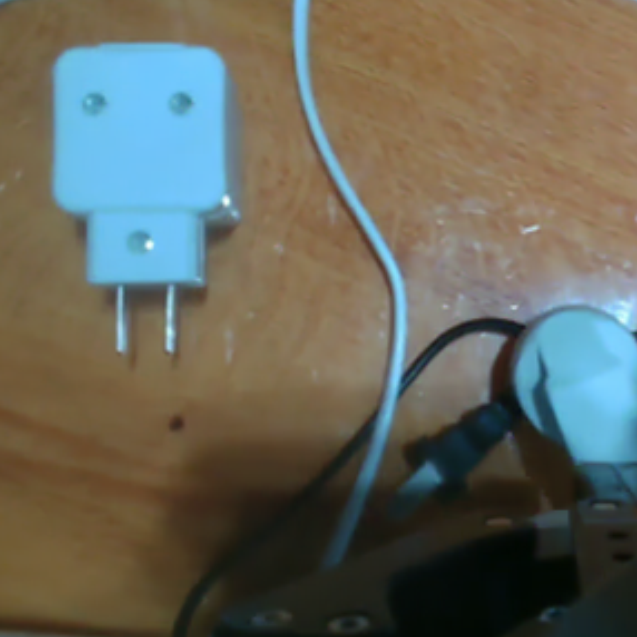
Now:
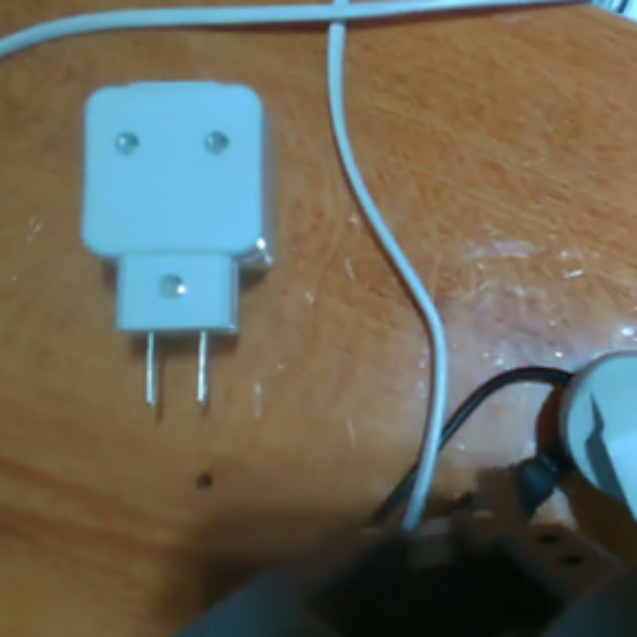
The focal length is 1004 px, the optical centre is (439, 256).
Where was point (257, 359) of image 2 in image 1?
[226, 309]
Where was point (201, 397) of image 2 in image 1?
[170, 347]
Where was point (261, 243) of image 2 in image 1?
[227, 200]
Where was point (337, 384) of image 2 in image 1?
[302, 333]
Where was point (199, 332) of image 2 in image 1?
[167, 286]
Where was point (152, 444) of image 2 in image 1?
[126, 389]
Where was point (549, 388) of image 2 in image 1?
[503, 339]
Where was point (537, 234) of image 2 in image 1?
[495, 191]
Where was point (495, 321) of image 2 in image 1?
[453, 275]
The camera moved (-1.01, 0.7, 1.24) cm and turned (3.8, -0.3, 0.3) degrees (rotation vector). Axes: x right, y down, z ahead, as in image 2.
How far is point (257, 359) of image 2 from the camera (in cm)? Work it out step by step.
In image 1: (226, 309)
Lens distortion: small
With the camera's turn undone = (226, 309) rotated by (-3.8, 0.3, -0.3) degrees = (231, 377)
Parallax in x = 231 - 257 = -26 px
Pixels from centre = 231 - 439 = -208 px
Depth = (focal length × move right - pixels from centre × move ahead) / parallax = (1004 × (-1.01) - (-208) × 1.24) / (-26) = (-1014.04 - (-257.92)) / (-26) = -756.12 / (-26) = 29.1 cm
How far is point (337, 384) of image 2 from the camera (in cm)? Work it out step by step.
In image 1: (302, 333)
Lens distortion: small
With the camera's turn undone = (302, 333) rotated by (-3.8, 0.3, -0.3) degrees = (307, 401)
Parallax in x = 307 - 337 = -30 px
Pixels from centre = 307 - 439 = -132 px
Depth = (focal length × move right - pixels from centre × move ahead) / parallax = (1004 × (-1.01) - (-132) × 1.24) / (-30) = (-1014.04 - (-163.68)) / (-30) = -850.36 / (-30) = 28.3 cm
